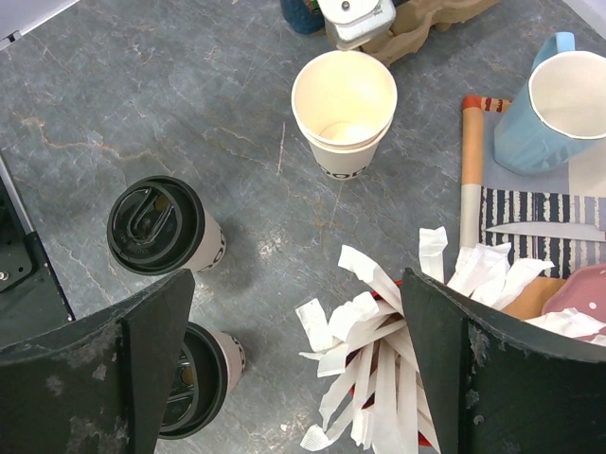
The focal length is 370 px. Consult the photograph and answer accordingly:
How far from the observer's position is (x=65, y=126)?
491mm

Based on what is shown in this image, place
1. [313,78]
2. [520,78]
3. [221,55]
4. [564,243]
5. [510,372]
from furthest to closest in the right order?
[221,55] > [520,78] > [564,243] > [313,78] > [510,372]

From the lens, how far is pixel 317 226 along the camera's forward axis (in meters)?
0.422

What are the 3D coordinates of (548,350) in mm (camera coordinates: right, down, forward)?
(48, 24, 71)

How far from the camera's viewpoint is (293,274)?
16.26 inches

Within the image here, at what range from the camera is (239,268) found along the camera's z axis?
421 millimetres

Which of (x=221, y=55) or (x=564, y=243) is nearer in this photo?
(x=564, y=243)

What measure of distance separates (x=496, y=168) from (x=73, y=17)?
611mm

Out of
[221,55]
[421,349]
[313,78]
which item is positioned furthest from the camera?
[221,55]

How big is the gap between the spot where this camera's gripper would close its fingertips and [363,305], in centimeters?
6.6

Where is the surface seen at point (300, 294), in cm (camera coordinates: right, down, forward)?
(-0.1, 7.3, 40.7)

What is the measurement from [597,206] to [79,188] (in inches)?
23.79

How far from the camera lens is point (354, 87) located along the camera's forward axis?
1.147 ft

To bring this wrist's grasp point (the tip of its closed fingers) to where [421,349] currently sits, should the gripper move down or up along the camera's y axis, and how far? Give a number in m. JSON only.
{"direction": "down", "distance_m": 0.021}

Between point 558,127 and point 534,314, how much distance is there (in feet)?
0.619

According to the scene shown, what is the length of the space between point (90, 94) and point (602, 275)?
2.112 ft

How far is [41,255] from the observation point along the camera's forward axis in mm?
450

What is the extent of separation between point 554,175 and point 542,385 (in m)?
0.420

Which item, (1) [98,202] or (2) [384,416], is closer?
(2) [384,416]

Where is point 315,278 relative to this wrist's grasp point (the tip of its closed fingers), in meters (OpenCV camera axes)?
(0.018, 0.035, 0.260)

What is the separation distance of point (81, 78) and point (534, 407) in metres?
0.607

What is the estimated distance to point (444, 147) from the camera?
427mm

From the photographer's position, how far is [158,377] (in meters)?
0.115

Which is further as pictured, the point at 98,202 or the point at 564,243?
the point at 98,202

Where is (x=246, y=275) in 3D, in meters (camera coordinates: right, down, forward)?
(-0.062, 0.054, 0.418)

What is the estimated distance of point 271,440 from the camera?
37.7 cm

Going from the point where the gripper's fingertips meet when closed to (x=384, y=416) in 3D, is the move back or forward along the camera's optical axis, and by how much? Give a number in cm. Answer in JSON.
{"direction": "forward", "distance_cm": 4.4}
